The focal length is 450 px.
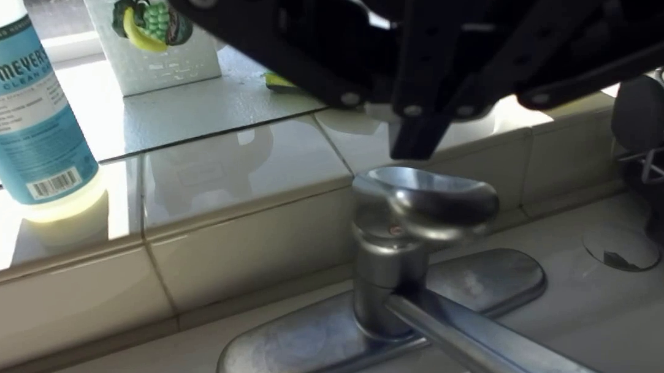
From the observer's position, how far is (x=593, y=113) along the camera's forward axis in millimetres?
341

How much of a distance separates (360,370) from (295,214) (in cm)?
10.5

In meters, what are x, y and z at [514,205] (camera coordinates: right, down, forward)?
(0.148, 0.015, 0.368)

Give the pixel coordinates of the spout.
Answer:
[497, 351]

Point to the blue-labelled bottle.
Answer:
(26, 117)

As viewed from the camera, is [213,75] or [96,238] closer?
[96,238]

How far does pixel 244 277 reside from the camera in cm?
31.3

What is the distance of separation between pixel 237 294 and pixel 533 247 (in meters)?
0.224

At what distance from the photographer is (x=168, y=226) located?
27.7 centimetres

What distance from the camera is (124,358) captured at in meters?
0.295

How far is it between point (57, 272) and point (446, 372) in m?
0.240

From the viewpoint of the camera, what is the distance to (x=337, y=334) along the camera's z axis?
0.929 feet

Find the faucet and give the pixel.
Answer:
[390, 283]

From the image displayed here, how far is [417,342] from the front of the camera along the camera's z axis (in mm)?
277

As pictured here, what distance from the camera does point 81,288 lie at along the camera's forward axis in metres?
0.277

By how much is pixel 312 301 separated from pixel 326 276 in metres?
0.021

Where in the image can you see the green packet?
[276, 80]

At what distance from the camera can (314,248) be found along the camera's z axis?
319 millimetres

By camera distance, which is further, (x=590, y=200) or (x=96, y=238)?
(x=590, y=200)

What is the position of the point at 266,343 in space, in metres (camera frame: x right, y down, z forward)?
(-0.041, 0.099, 0.282)

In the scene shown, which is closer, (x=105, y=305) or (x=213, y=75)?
(x=105, y=305)
